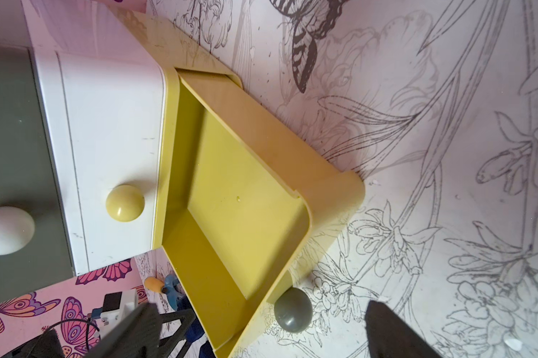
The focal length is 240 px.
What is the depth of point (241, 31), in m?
0.22
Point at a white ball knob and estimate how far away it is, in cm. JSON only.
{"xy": [2, 231], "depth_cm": 14.8}
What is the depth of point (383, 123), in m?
0.14
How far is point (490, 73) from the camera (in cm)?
10.6
